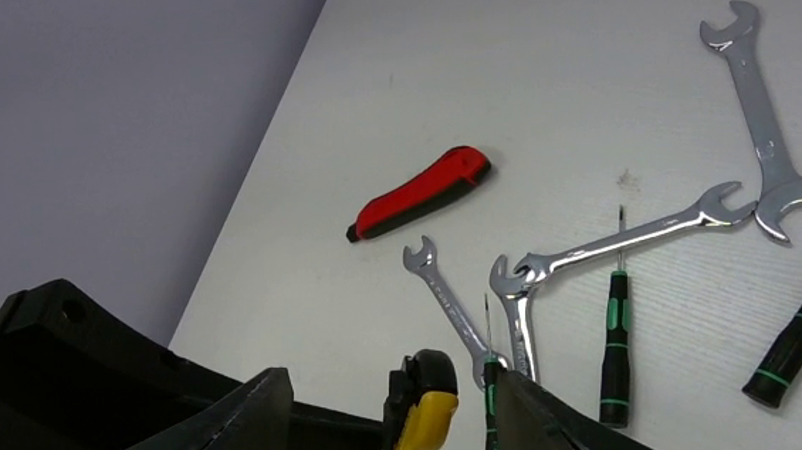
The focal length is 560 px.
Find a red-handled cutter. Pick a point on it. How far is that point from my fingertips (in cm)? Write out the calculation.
Where the fingertips would meet: pixel (389, 381), depth ≈ 14.9 cm
Red-handled cutter: pixel (416, 192), depth ≈ 47.0 cm
Forward = object depth - fingertip depth = 47.0 - 14.9 = 32.1 cm
Right of the fingertips ≈ 2.3 cm
Down from the fingertips ≈ -11.3 cm
Straight-line distance = sqrt(forward^2 + right^2 + down^2) = sqrt(32.1^2 + 2.3^2 + (-11.3)^2) = 34.1 cm
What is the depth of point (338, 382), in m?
0.491
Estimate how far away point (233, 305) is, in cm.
63.5
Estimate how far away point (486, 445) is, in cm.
37.2
